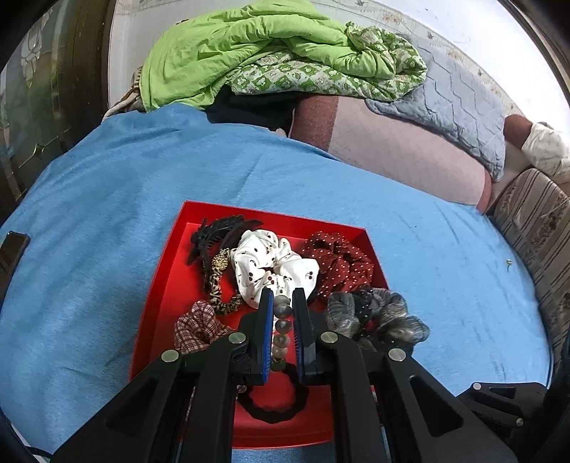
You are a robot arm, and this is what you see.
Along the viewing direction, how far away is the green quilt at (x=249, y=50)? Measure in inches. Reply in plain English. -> The green quilt at (x=249, y=50) is at a depth of 16.5 inches.
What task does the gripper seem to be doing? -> Handling scrunchies in a container
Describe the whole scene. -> A black gripper reaches over a red container holding scrunchies in several colours and patterns. The container sits on a blue cloth surface. Behind it are a bright green quilt and some cushioned furniture.
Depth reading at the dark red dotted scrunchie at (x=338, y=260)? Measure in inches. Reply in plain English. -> The dark red dotted scrunchie at (x=338, y=260) sits 9.0 inches from the camera.
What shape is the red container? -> It is roughly rectangular, with its sides looking slanted from this view.
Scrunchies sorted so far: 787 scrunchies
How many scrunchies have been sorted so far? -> So far, 787 scrunchies have been sorted.
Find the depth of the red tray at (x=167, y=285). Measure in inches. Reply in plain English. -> The red tray at (x=167, y=285) sits 7.5 inches from the camera.
